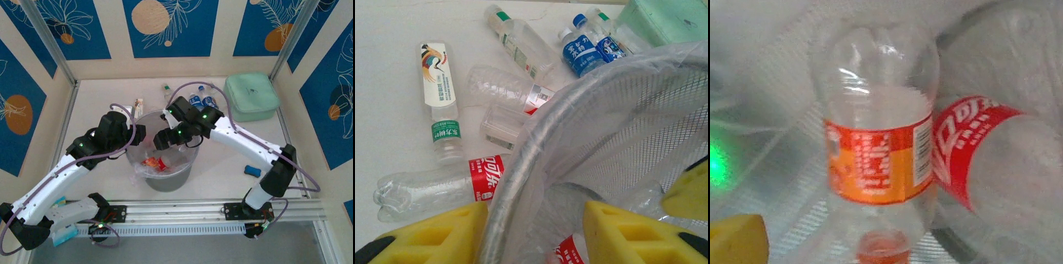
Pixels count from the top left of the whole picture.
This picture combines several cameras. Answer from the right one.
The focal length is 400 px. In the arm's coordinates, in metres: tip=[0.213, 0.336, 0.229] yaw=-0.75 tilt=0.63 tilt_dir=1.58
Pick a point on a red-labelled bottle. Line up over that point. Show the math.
Red-labelled bottle: at (1024, 165)
Where the gripper would land: (1027, 157)
Error right in the picture ≈ -0.002 m
Error up in the picture ≈ -0.004 m
Picture right, in the arm's axes = (cos(yaw), sin(yaw)) = (cos(-0.75), sin(-0.75)) = (0.732, -0.682)
Picture up, in the arm's axes = (-sin(yaw), cos(yaw)) = (0.682, 0.732)
Move = error right * picture right + error up * picture up = -0.002 * (0.732, -0.682) + (-0.004) * (0.682, 0.732) = (-0.004, -0.002) m
New position = tip + move = (0.213, 0.336) + (-0.004, -0.002) = (0.209, 0.334) m
Distance to move = sqrt((-0.004)^2 + (-0.002)^2) = 0.004 m
Already lined up (within 0.02 m)? 0.004 < 0.02, so yes
